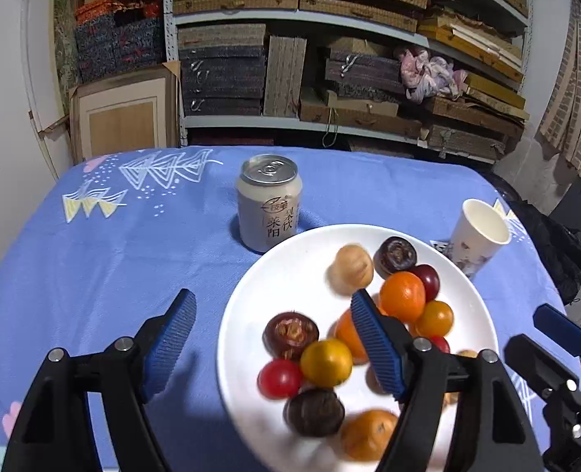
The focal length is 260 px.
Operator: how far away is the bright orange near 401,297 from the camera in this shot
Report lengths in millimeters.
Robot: 187 mm
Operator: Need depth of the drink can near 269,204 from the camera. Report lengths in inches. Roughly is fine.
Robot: 9 in
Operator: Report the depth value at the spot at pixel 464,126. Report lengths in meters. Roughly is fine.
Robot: 1.00 m
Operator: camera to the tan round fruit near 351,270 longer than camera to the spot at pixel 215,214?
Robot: Nope
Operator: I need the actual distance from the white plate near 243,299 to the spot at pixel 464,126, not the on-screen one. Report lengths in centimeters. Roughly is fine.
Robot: 137 cm
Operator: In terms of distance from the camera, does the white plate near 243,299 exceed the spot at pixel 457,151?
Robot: Nope
